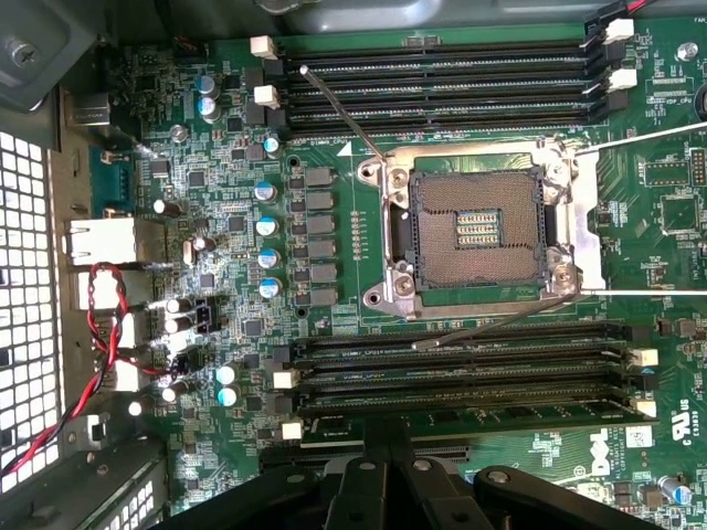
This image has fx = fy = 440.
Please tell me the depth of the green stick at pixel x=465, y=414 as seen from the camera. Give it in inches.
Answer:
7.1 in
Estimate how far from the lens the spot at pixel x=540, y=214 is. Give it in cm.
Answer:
19.1 cm
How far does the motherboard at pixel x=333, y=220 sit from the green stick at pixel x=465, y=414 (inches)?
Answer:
3.9 in
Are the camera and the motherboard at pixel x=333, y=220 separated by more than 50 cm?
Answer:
No
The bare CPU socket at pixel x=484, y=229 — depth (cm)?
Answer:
19.2 cm
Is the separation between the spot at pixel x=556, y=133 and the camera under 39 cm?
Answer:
Yes
